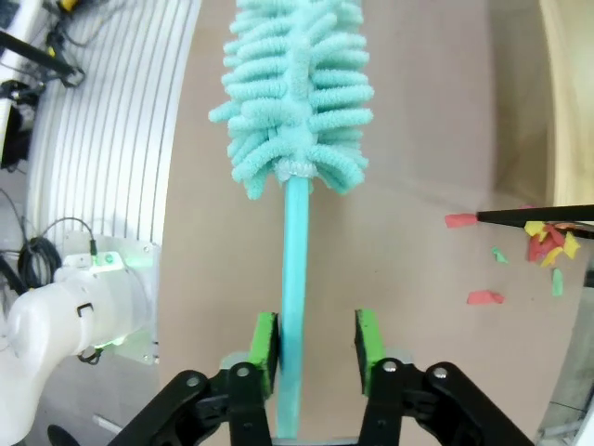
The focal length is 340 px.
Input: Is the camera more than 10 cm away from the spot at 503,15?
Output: Yes
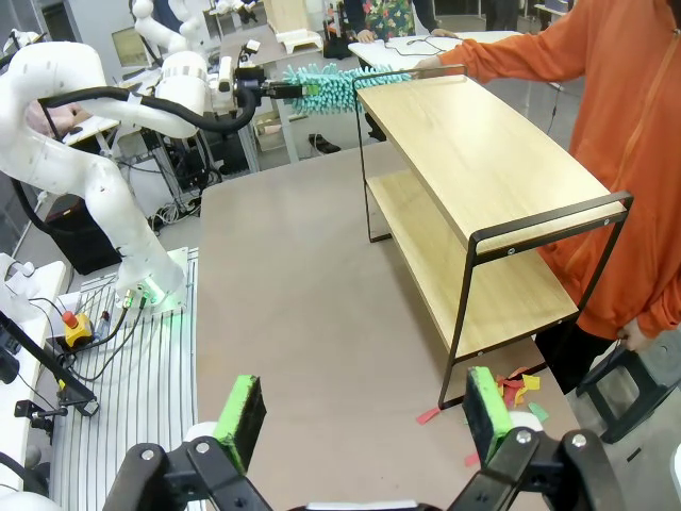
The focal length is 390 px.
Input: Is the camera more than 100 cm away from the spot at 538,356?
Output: No
